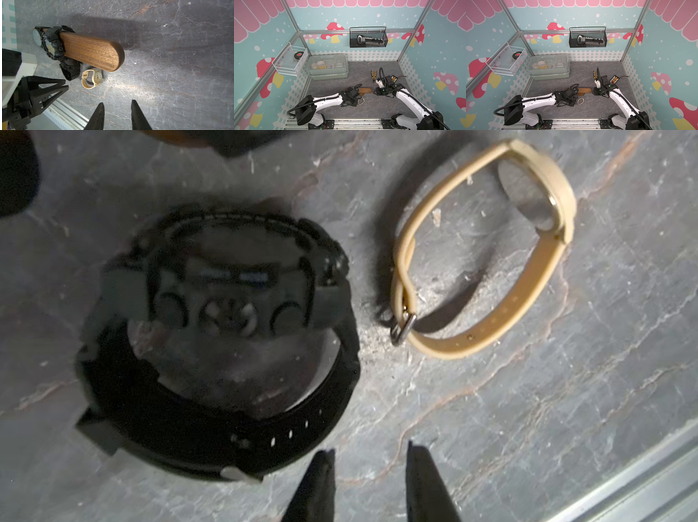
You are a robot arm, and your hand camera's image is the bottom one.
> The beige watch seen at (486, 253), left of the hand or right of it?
Right, that's it.
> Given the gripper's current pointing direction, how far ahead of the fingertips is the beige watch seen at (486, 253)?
0.070 m along the approach axis.
